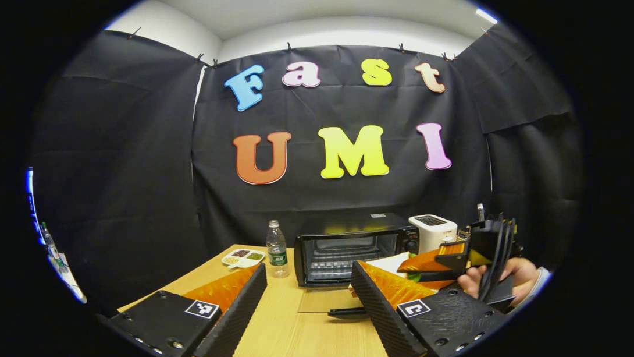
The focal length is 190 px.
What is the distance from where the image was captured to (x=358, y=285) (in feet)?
0.38

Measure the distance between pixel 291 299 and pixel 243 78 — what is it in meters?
1.20

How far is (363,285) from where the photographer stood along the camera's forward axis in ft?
0.35

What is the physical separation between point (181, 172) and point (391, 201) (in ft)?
3.40

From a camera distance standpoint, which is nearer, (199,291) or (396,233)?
(199,291)

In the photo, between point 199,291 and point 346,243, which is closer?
point 199,291

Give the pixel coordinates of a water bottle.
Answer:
(275, 257)

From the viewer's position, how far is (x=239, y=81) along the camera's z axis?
88.8 centimetres

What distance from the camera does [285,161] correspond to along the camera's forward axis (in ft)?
2.90

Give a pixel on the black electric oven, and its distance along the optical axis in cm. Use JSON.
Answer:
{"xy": [348, 244], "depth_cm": 62.4}

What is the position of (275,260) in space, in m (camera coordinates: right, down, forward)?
(-0.122, 0.275, 0.492)

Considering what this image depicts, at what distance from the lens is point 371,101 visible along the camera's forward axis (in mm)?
897

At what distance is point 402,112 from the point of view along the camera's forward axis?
0.87m

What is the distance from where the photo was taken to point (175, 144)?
2.304 ft

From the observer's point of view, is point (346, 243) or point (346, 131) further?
point (346, 131)

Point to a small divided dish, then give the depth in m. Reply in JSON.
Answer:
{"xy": [243, 257], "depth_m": 0.599}

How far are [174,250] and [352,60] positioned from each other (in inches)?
59.48

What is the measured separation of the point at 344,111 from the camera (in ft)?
2.95

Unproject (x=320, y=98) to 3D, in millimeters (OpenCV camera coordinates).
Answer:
(23, -480, 904)

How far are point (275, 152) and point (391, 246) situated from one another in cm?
68.7
